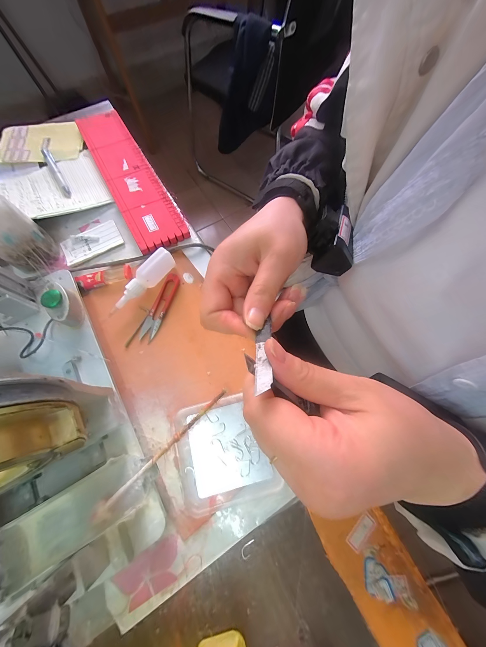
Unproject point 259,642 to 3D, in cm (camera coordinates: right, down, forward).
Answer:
(1.5, 29.5, 20.5)

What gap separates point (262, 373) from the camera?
0.377ft

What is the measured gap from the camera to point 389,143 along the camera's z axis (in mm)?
176

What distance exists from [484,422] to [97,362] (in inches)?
14.63

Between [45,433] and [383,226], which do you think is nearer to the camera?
[45,433]

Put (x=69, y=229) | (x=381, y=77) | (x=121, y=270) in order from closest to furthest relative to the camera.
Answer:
1. (x=381, y=77)
2. (x=121, y=270)
3. (x=69, y=229)

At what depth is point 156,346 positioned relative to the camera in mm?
297

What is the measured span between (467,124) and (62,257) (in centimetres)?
45.1

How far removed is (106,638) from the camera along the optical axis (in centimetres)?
20.7

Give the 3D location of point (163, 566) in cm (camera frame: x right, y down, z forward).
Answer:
(-8.0, 24.5, 22.4)

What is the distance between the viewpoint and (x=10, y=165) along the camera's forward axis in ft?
1.26

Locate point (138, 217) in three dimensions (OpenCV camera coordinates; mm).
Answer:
(-164, -166, 348)

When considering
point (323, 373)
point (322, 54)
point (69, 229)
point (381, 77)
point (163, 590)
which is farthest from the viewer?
point (322, 54)

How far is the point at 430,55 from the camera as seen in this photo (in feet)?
0.44

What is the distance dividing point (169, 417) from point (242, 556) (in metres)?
0.16

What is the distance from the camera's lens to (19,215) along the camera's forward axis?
0.29 m

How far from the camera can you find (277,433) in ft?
0.33

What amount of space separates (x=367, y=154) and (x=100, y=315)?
0.35 m

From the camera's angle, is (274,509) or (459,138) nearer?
(459,138)

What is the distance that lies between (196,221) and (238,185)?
466mm

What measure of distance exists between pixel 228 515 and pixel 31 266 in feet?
1.37

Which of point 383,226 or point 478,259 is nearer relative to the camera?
point 478,259

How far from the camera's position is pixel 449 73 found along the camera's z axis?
12.4 cm
